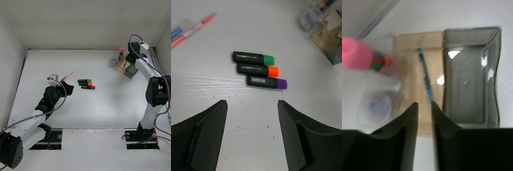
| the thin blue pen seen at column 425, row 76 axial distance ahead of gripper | 11.8 centimetres |
